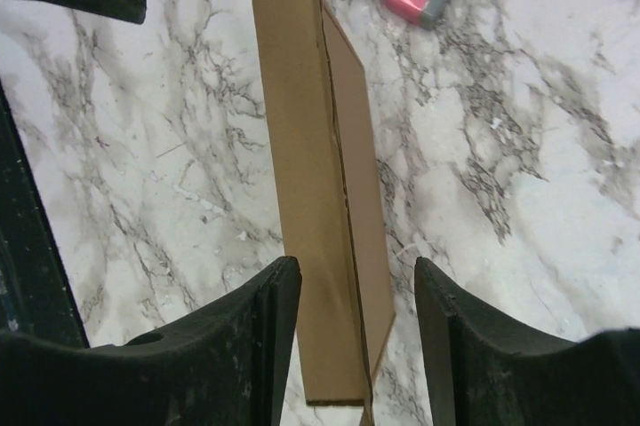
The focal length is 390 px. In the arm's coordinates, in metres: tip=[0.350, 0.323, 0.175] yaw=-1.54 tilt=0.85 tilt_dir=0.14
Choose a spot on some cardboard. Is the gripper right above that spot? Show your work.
Cardboard: at (313, 71)
Where the gripper would land: (378, 241)
Error right in the image ≈ -0.022 m
Error up in the image ≈ 0.084 m
Image right, in the arm's axes = (cos(yaw), sin(yaw)) = (cos(-1.54), sin(-1.54)) = (0.031, -1.000)
Image up, in the arm's axes = (-sin(yaw), cos(yaw)) = (1.000, 0.031)
Move = error right × image right + error up × image up = -0.022 × (0.031, -1.000) + 0.084 × (1.000, 0.031) = (0.083, 0.025) m
New position = tip + move = (0.350, 0.323) + (0.083, 0.025) = (0.433, 0.348) m
Distance to move = √(0.083² + 0.025²) = 0.087 m
Lined up (within 0.02 m)? 0.087 ≥ 0.02, so no
